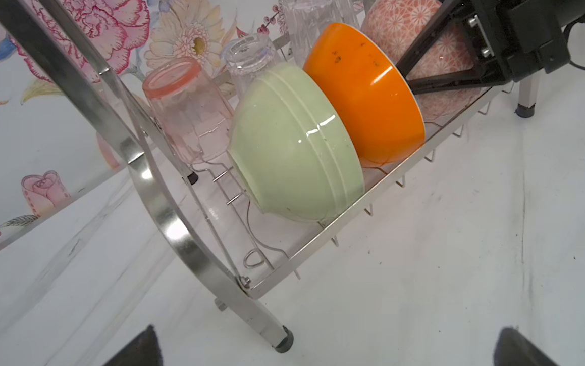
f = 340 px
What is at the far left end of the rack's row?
a pinkish clear cup
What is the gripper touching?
It appears to be at the pink-patterned bowl in the rack.
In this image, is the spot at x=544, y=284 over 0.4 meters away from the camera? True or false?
False
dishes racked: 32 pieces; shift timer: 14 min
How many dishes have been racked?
32 pieces
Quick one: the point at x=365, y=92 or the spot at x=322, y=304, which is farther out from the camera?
The spot at x=322, y=304 is farther.
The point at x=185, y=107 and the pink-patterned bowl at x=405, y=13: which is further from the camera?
It would be the point at x=185, y=107.
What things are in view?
A metal dish rack with bowls and clear cups, a black gripper, a marbled white surface and a floral backdrop.
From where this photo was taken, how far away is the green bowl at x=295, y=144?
0.208 meters or so.
